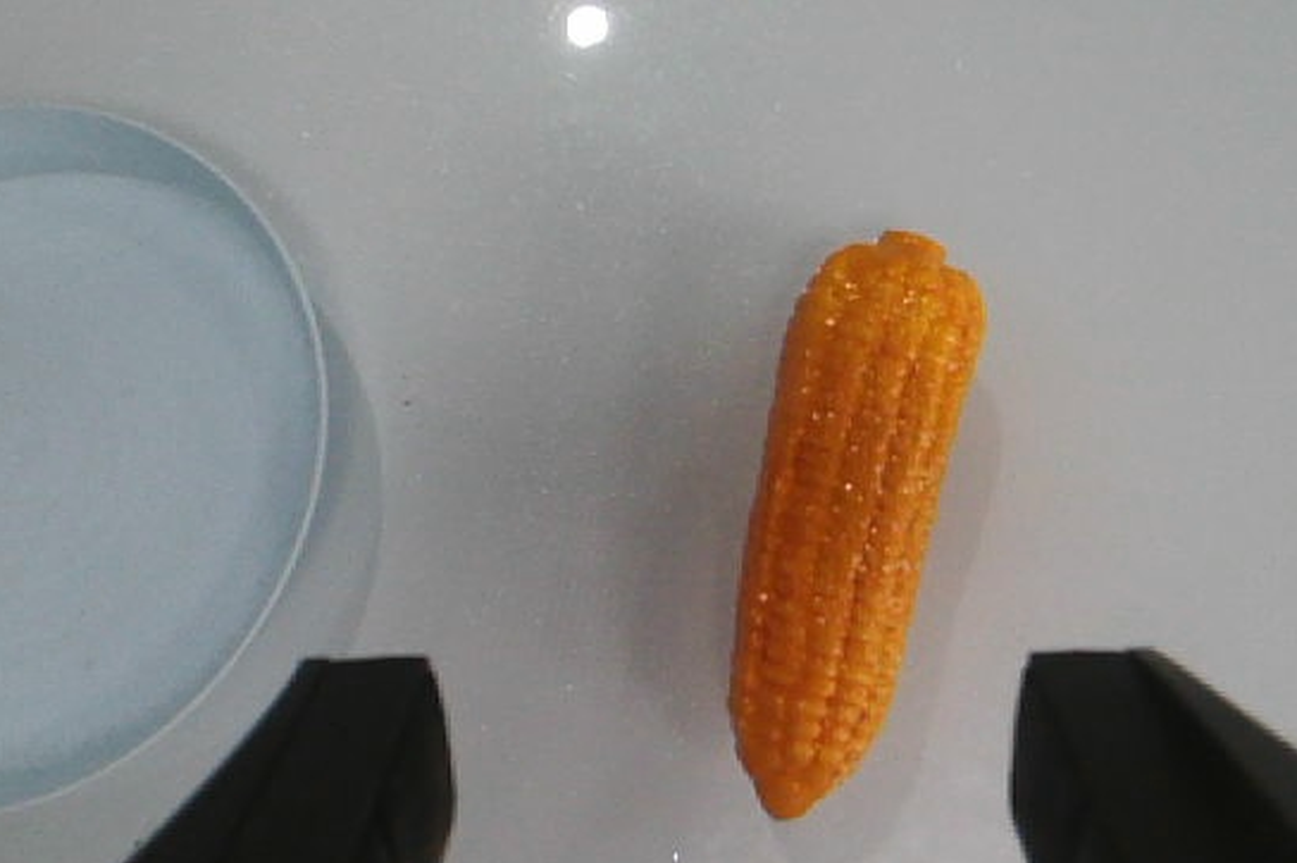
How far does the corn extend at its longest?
0.138m

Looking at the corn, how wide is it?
0.041m

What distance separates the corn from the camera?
0.267m

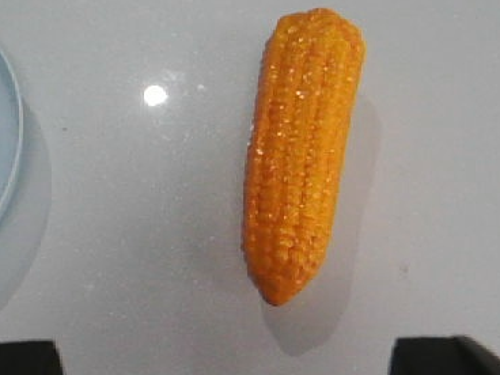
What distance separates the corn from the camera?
0.294m

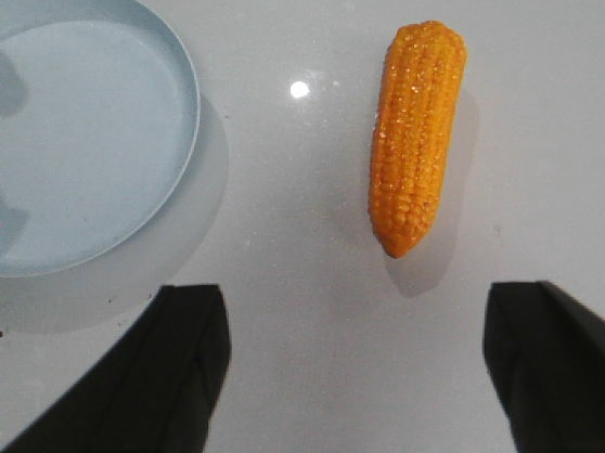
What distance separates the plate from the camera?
0.358m

